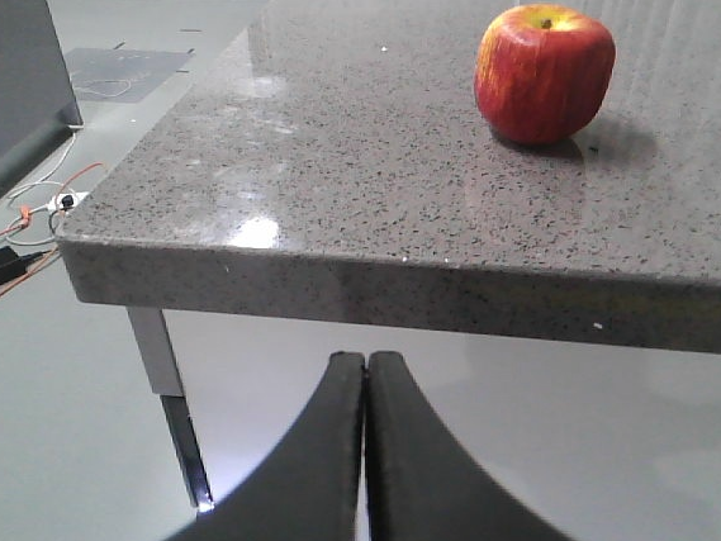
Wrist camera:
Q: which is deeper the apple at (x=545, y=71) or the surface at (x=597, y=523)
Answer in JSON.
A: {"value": "surface at (x=597, y=523)"}
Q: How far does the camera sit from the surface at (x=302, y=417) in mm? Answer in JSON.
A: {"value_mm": 96}
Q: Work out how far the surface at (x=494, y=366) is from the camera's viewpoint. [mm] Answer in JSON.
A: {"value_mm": 294}
